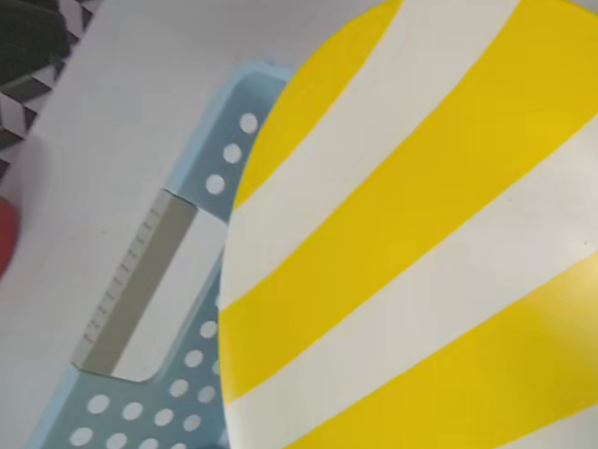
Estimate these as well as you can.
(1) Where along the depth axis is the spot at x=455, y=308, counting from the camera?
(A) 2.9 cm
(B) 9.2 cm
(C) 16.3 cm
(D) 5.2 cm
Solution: C
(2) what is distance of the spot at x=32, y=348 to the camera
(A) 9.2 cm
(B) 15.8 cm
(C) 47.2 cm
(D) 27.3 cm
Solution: C
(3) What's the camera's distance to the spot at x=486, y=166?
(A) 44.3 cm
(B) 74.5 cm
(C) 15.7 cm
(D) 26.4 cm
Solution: C
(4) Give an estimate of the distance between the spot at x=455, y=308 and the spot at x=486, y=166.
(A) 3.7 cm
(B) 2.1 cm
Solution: A
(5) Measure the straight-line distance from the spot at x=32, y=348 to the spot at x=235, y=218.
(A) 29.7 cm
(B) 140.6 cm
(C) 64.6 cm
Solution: A
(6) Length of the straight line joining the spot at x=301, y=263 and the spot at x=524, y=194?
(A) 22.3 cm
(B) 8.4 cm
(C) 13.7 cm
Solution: B
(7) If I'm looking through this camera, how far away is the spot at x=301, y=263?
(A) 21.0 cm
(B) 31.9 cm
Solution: A
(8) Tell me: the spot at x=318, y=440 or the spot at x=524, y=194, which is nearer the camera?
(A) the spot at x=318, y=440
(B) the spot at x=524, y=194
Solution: B
